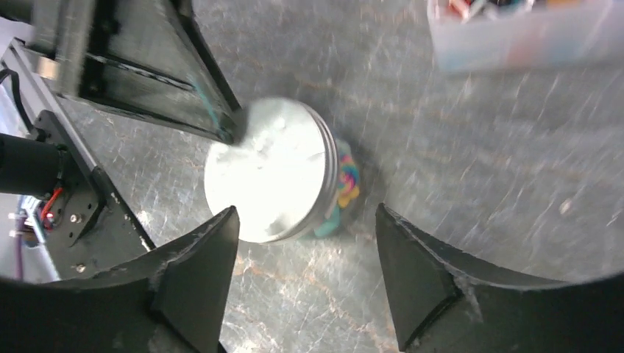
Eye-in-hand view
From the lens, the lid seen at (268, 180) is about 6.8 inches away.
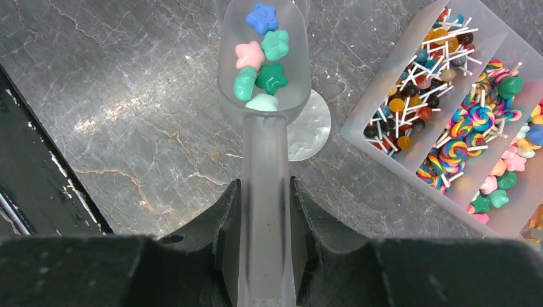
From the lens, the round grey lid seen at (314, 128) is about 11.8 inches away.
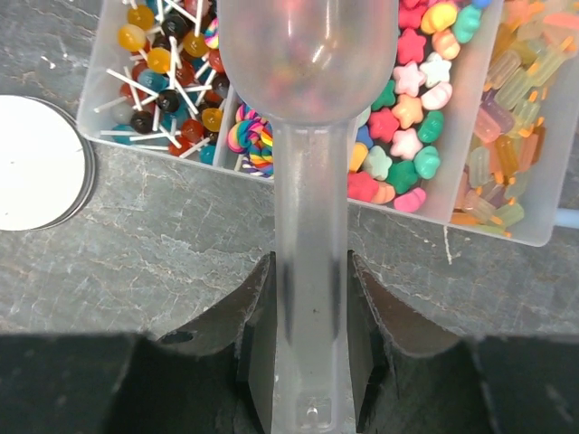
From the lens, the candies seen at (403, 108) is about 10.4 inches away.
